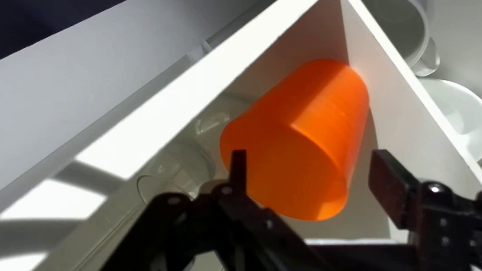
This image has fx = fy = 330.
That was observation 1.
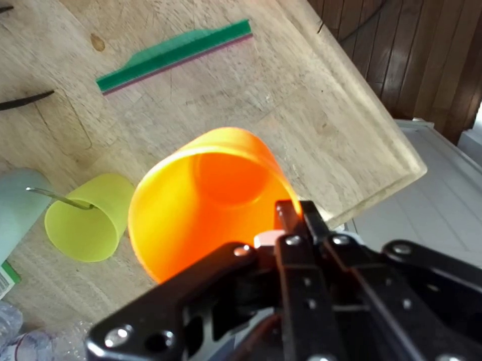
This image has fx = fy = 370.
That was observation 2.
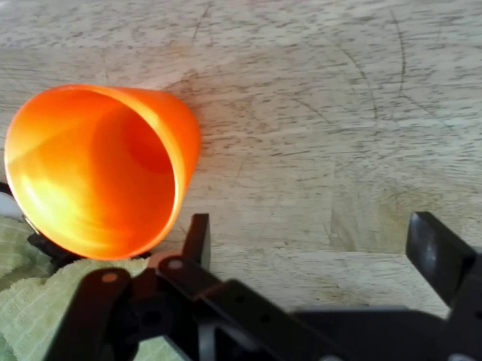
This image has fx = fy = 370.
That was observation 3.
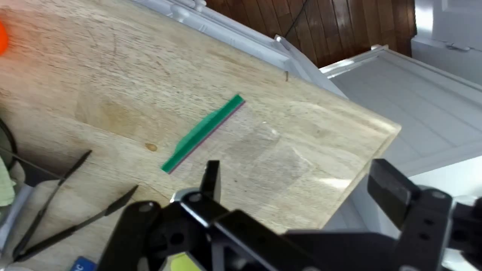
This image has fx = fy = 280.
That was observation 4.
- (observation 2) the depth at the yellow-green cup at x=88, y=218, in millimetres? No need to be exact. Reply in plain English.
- It's roughly 383 millimetres from the lens.
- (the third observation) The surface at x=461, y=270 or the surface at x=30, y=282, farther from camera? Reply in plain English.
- The surface at x=30, y=282 lies farther out.
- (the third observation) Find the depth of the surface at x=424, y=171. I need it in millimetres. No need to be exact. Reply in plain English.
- About 220 millimetres.
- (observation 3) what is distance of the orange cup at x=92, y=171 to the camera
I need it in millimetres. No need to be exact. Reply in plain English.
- About 209 millimetres from the camera.
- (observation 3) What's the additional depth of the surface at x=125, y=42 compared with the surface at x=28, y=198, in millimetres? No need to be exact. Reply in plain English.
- Approximately 36 millimetres.
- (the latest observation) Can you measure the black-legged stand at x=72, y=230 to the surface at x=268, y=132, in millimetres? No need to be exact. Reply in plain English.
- Somewhere around 373 millimetres.
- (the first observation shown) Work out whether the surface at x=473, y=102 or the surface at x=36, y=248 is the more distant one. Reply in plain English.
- The surface at x=473, y=102, by depth.
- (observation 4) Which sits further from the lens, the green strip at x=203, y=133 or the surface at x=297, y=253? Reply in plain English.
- Probably the green strip at x=203, y=133.
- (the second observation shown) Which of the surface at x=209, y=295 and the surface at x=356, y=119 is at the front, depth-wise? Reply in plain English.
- That would be the surface at x=209, y=295.
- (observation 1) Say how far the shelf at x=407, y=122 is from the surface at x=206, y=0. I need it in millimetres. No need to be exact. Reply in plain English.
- Roughly 457 millimetres.
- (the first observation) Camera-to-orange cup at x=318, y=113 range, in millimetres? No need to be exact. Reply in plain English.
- Estimated at 168 millimetres.
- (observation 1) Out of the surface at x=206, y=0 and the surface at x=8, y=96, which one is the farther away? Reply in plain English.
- The surface at x=206, y=0 is deeper.
